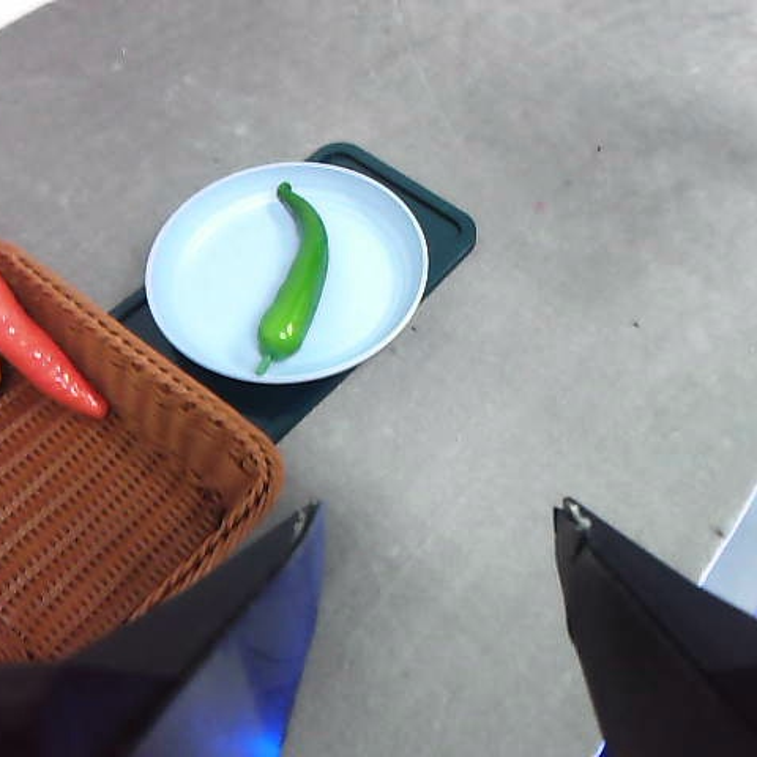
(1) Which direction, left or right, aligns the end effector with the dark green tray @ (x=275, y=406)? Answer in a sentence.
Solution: Relative to the gripper, the dark green tray is on the left.
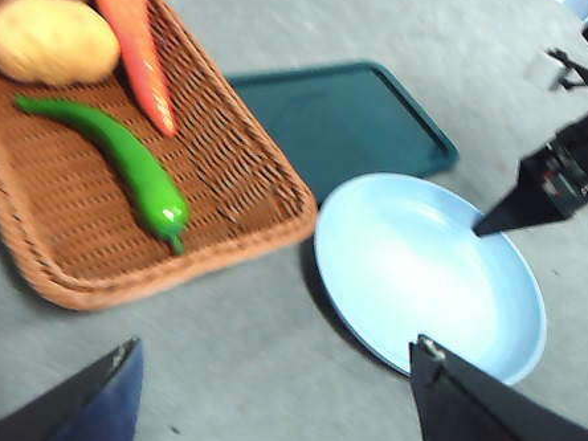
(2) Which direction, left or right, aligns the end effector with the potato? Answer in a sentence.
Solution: Relative to the gripper, the potato is on the left.
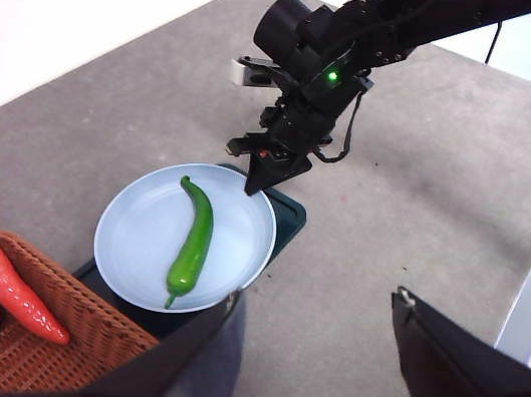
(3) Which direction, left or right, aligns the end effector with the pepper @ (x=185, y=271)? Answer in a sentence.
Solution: Relative to the gripper, the pepper @ (x=185, y=271) is on the left.
